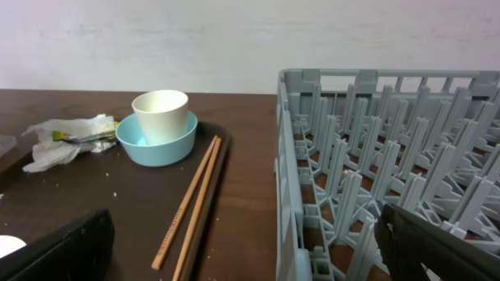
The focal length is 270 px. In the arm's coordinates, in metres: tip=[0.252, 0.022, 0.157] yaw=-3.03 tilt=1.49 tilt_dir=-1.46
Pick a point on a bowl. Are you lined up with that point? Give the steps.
Bowl: pixel (157, 155)
Spot straight below the gripper: below the picture
Gap right in the picture ~ -0.120 m
Gap up in the picture ~ 0.238 m
Picture right, in the arm's axes = (cos(yaw), sin(yaw)) = (cos(-3.03), sin(-3.03)) = (-0.994, -0.111)
Picture up, in the arm's axes = (-sin(yaw), cos(yaw)) = (0.111, -0.994)
Move = gap right * picture right + gap up * picture up = -0.120 * (-0.994, -0.111) + 0.238 * (0.111, -0.994) = (0.146, -0.223) m
Target = tip + move = (0.252, 0.022) + (0.146, -0.223) = (0.398, -0.201) m
Distance to move = sqrt(0.146**2 + (-0.223)**2) = 0.267 m
Lined up (within 0.02 m)? 0.267 >= 0.02, so no
